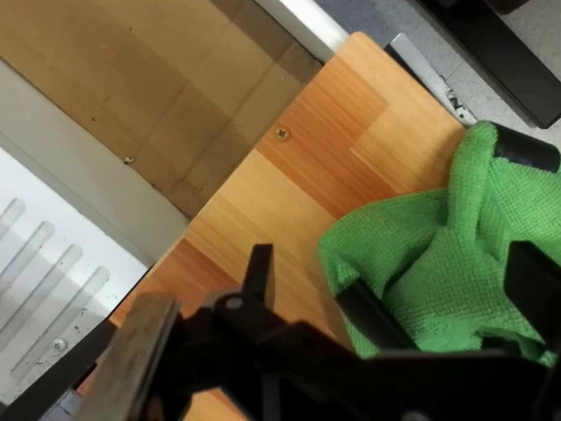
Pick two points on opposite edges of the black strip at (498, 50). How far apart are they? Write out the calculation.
Actual size ≈ 8.0 cm
Edge pixels: (480, 68), (515, 35)
Size in pixels = √((515 − 480)² + (68 − 35)²) = 48 px
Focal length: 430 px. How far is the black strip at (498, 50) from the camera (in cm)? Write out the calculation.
Distance from the camera = focal length × actual size ÷ size in pixels = 430 × 8.0 ÷ 48 = 71.7 cm
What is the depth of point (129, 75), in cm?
31.1
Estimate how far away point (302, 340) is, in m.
0.091
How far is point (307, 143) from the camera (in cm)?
21.8
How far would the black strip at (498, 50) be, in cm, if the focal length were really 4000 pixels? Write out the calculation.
Distance from the camera = focal length × actual size ÷ size in pixels = 4000 × 8.0 ÷ 48 = 666.7 cm
